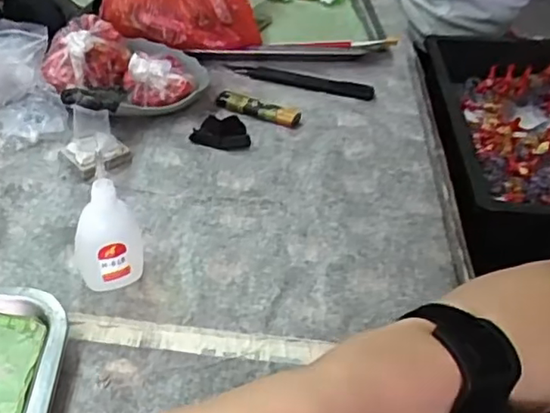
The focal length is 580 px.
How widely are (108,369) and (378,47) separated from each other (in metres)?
0.456

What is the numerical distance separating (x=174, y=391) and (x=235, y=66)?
15.63 inches

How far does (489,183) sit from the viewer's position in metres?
0.775

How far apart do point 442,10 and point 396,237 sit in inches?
31.99

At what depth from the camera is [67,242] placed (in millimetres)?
415

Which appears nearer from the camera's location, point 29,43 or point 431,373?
point 431,373

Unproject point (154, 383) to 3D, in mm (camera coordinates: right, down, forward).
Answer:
(-71, 105, 331)

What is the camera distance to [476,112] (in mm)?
999

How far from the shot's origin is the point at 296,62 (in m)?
0.643

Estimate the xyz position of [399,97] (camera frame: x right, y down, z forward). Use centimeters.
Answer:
(11.3, -10.0, 61.4)

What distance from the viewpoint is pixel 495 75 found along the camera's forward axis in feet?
3.328

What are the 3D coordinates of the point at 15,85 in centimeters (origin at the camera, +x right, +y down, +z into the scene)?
(-23.2, -10.9, 50.6)

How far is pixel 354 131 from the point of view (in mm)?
560

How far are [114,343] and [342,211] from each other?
0.210 metres

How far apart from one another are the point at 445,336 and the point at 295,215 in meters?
0.192

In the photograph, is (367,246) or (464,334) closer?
(464,334)

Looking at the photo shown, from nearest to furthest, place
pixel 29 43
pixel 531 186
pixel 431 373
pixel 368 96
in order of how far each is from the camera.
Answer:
pixel 431 373, pixel 29 43, pixel 368 96, pixel 531 186

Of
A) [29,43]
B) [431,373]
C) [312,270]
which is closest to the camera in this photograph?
[431,373]

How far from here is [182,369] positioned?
0.341 meters

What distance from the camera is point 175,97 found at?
551 mm

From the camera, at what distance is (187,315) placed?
1.231 ft

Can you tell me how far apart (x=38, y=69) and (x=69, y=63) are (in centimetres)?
3.0
